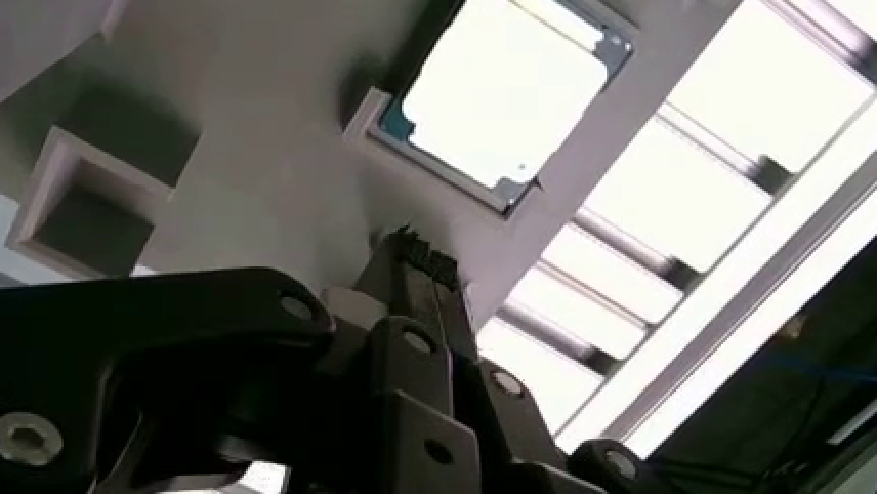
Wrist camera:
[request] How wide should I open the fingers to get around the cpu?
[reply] 0.04 m
